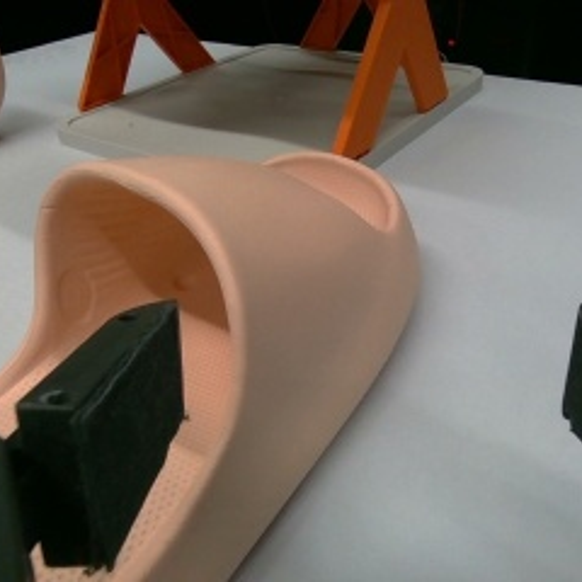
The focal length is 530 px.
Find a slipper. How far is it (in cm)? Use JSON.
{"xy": [275, 241], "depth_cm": 14.1}
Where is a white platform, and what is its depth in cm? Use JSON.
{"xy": [253, 110], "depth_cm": 39.1}
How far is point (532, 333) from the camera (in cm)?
20.2
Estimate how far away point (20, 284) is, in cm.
24.9
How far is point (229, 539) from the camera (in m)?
0.13
